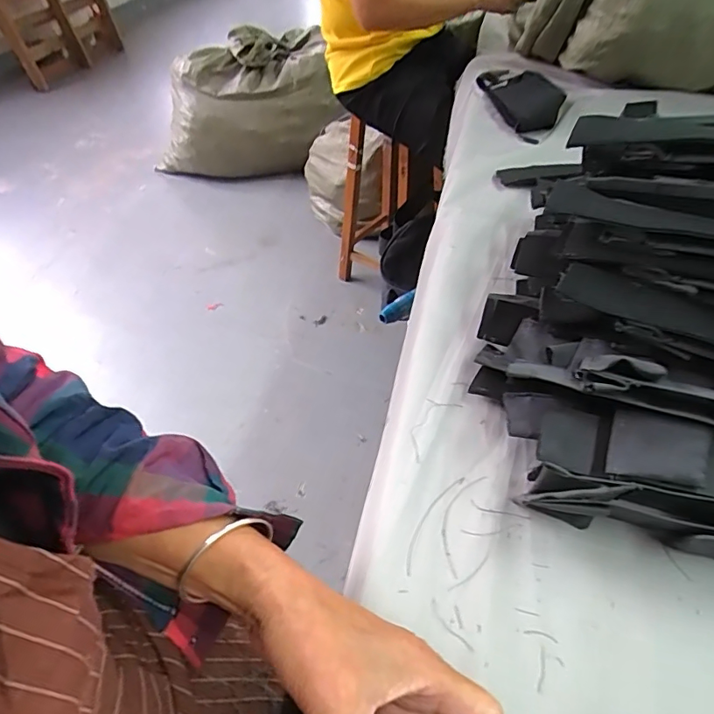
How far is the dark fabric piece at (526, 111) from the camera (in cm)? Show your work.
Edge pixels: (486, 72), (550, 130)
True size ≈ 14.9 cm
Size in pixels = √((550 − 486)² + (130 − 72)²) = 86 px
Focal length ≈ 510 px
Distance = focal length × true size / size in pixels = 510 × 14.9 / 86 = 88.4 cm
